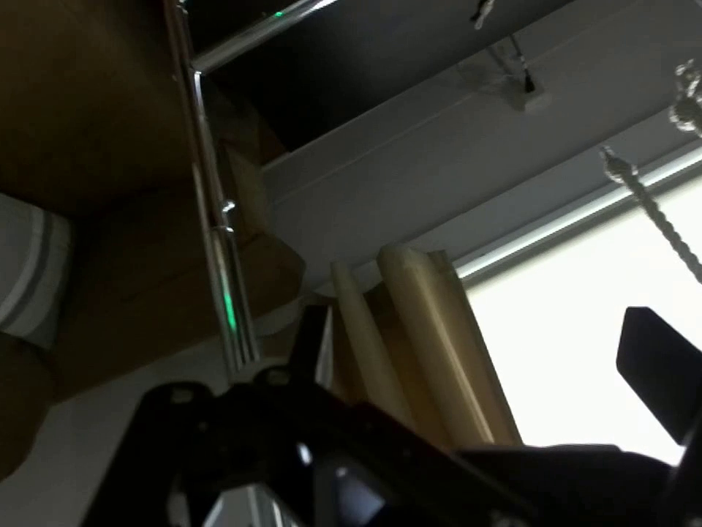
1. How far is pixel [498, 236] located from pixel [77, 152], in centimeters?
97.0 centimetres
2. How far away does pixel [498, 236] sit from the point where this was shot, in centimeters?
134.2 centimetres
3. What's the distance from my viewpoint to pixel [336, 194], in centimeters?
163.7 centimetres
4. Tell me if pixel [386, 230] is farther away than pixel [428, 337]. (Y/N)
Y
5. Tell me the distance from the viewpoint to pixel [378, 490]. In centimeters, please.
8.2 centimetres
